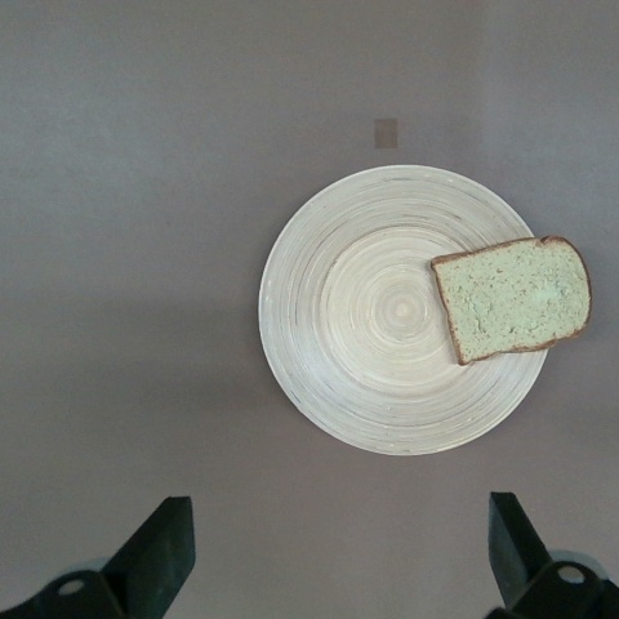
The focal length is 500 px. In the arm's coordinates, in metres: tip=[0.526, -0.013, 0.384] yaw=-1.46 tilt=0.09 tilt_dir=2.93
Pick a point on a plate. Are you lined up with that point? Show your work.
Plate: pixel (373, 323)
Spot straight below the gripper: (376, 311)
Gap right in the picture ≈ -0.003 m
Gap up in the picture ≈ -0.013 m
Picture right, in the arm's axes = (cos(yaw), sin(yaw)) = (cos(-1.46), sin(-1.46)) = (0.111, -0.994)
Picture up, in the arm's axes = (-sin(yaw), cos(yaw)) = (0.994, 0.111)
Move = gap right * picture right + gap up * picture up = -0.003 * (0.111, -0.994) + (-0.013) * (0.994, 0.111) = (-0.013, 0.002) m
Target = tip + move = (0.526, -0.013) + (-0.013, 0.002) = (0.513, -0.011) m
Distance to move = sqrt((-0.013)^2 + 0.002^2) = 0.013 m
Lined up (within 0.02 m)? 0.013 < 0.02, so yes
